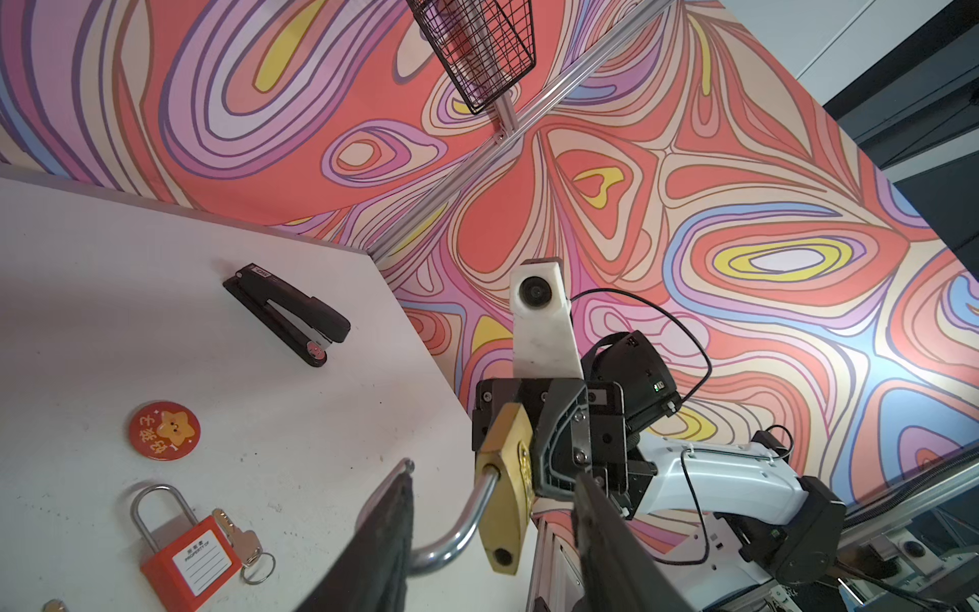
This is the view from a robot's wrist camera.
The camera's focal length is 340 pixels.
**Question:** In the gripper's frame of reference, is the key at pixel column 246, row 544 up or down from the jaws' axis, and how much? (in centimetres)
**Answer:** 21.8 cm down

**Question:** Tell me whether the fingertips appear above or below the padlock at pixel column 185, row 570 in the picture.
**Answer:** Above

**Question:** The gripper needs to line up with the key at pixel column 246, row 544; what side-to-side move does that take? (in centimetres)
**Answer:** 20.8 cm to the left

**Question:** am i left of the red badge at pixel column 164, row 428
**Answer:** No

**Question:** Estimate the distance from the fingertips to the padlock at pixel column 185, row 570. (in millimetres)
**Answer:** 287 mm

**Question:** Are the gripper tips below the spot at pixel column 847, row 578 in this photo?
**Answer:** No

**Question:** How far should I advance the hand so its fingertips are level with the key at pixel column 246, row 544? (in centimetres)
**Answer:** 11.5 cm

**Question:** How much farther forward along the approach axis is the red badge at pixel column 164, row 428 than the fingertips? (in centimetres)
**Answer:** 15.4 cm

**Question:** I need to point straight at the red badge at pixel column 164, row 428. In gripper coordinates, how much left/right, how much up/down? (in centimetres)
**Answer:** 27.3 cm to the left and 13.0 cm down

